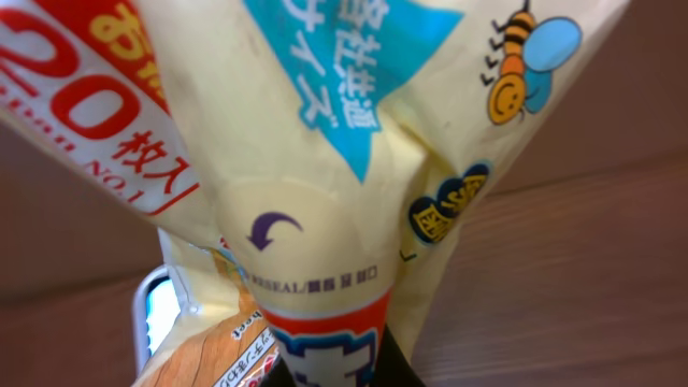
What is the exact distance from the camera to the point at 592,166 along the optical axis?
36.6cm

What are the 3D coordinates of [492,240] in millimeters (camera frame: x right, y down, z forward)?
(147, 47, 337)

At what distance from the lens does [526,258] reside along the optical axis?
12.61 inches

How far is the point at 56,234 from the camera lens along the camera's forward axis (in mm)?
314

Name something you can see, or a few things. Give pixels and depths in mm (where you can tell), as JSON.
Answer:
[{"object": "pale yellow packet", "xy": [355, 140]}, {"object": "scanner", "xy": [152, 312], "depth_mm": 257}]

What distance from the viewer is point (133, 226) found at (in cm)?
32.2

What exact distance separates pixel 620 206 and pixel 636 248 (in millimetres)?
45

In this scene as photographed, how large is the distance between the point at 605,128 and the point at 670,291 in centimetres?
15.2

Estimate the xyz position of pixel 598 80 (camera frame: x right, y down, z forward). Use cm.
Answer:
(21.3, -9.3, 28.5)

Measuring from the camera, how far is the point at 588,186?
0.35m

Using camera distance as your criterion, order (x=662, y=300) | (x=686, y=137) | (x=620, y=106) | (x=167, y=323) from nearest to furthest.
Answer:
(x=167, y=323) < (x=662, y=300) < (x=620, y=106) < (x=686, y=137)

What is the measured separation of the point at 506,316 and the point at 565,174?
172mm

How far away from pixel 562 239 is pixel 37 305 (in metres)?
0.55

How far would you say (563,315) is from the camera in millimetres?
287

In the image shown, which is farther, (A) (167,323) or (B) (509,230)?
(B) (509,230)

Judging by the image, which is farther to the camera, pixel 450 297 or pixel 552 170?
pixel 552 170

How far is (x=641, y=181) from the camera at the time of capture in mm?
346

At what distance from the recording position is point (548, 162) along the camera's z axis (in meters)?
0.36
